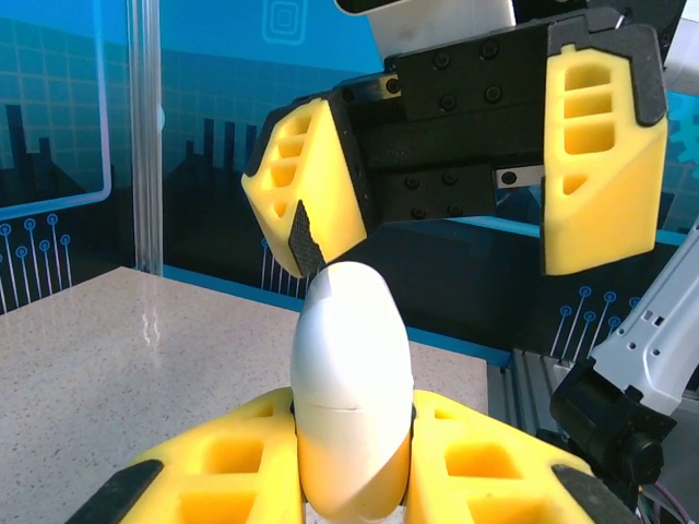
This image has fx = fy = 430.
[request] From where the camera stands, is the point at (108, 280) or the point at (326, 480) closer?
[reply] point at (326, 480)
[request] How far are the point at (370, 384) and the point at (433, 225) from each other? I need it in inches. Number only.
[reply] 26.0
[request] Work out how far the point at (433, 225) is from the camera's viewpoint. I need it in inches. Number only.
[reply] 27.8
